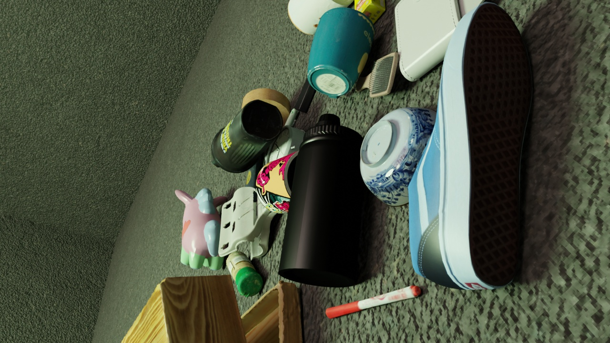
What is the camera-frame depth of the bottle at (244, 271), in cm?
73.9
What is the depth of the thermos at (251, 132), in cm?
79.1
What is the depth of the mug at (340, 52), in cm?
63.2
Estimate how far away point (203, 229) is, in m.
0.881
